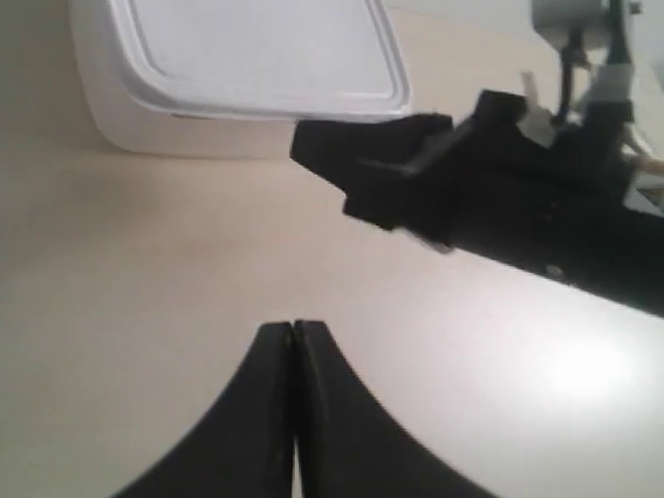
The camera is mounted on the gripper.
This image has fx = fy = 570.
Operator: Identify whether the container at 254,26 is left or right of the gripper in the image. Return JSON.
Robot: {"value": "left"}
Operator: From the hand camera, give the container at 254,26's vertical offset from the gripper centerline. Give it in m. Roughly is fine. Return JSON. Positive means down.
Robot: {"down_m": -0.06}
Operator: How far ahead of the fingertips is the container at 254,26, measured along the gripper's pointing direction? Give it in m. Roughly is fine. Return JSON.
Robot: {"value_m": 0.22}
